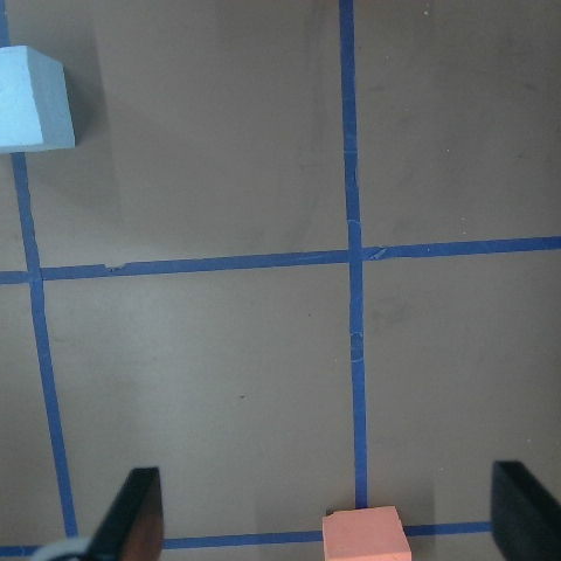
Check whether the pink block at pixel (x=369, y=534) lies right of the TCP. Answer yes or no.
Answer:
Yes.
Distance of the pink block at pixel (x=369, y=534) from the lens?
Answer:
About 42.0 cm.
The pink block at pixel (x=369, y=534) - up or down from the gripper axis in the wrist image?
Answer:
Down.
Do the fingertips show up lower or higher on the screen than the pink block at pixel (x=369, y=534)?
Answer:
Higher.
